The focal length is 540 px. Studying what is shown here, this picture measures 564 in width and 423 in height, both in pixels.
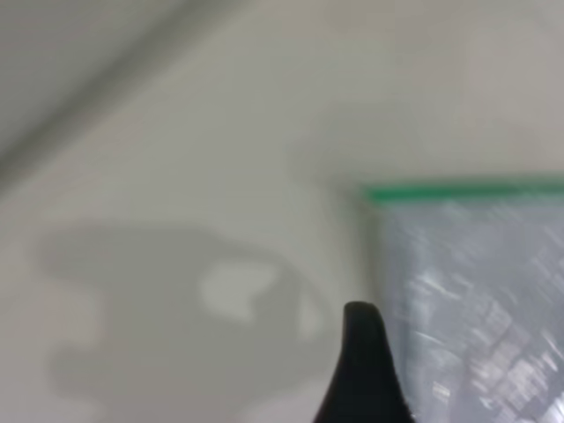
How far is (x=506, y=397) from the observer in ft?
1.164

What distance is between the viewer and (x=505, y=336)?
36.0cm

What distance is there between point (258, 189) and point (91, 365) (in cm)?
14.0

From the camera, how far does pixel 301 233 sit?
1.117ft

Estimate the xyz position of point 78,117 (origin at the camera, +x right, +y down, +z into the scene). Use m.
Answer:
(-0.122, -0.059, 0.319)

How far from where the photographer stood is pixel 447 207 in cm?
35.9

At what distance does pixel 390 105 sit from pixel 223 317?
17.7 centimetres

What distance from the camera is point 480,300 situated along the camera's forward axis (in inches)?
14.14

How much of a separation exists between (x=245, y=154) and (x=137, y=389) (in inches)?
6.01

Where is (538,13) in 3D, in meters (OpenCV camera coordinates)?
(0.182, -0.149, 0.396)

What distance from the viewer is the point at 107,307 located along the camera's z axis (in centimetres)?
31.1

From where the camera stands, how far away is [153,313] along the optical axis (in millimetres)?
316

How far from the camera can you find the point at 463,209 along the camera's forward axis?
1.189ft

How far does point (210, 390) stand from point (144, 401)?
0.037 m

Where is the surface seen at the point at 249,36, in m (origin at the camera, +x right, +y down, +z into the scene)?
(-0.024, -0.116, 0.348)

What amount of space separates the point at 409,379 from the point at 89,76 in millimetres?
270

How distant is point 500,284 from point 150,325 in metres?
0.228

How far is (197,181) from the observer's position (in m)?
0.330
